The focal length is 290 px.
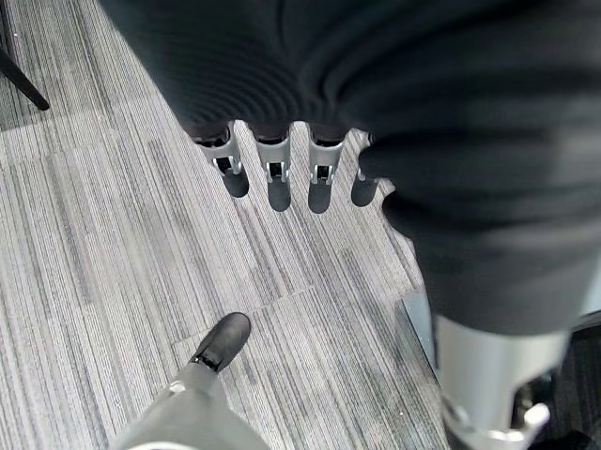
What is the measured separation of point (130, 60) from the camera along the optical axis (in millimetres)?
653

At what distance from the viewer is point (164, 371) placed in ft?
1.779

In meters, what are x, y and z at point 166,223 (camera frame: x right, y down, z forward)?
(-0.284, -0.037, 0.597)

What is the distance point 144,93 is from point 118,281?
40.9cm

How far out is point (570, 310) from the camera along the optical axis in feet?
0.221

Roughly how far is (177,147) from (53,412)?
21.18 inches

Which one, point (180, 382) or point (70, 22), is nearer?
point (180, 382)

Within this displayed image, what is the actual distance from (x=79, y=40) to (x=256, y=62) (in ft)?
2.834

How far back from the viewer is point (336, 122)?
7.6 cm

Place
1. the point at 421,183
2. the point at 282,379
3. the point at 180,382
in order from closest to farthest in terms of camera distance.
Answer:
the point at 421,183
the point at 180,382
the point at 282,379

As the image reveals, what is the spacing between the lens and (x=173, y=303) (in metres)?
0.568

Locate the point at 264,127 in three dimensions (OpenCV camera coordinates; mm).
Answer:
(-13, -36, 93)

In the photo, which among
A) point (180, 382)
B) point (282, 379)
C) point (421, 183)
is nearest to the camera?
point (421, 183)

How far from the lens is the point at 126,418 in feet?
1.701

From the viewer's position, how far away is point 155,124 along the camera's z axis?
63.3cm

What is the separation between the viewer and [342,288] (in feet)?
2.021

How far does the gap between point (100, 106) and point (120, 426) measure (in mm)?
630

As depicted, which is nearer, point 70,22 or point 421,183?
point 421,183

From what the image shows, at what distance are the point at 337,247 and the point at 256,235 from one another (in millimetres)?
174

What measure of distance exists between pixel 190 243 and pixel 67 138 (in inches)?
13.15

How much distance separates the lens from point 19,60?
61.7 cm

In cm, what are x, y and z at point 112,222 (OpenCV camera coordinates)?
(-38.5, -3.8, 58.4)

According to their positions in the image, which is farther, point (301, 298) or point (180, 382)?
point (301, 298)
